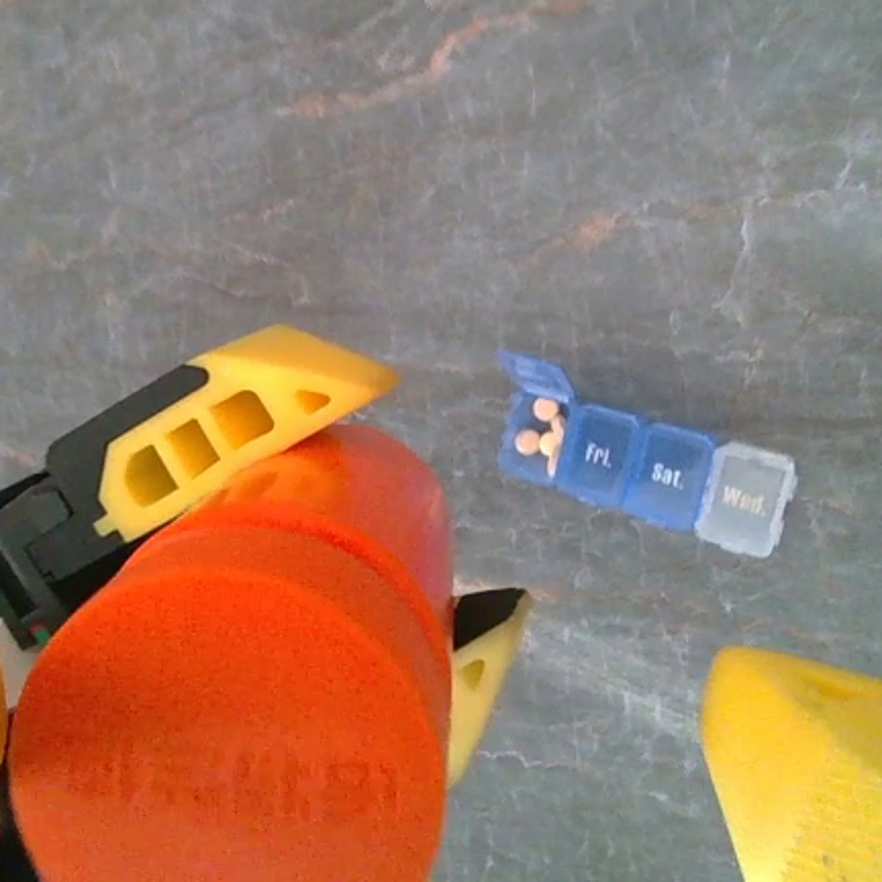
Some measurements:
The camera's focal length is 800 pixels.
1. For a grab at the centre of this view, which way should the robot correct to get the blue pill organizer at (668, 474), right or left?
right
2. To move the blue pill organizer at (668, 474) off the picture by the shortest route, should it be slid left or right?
right
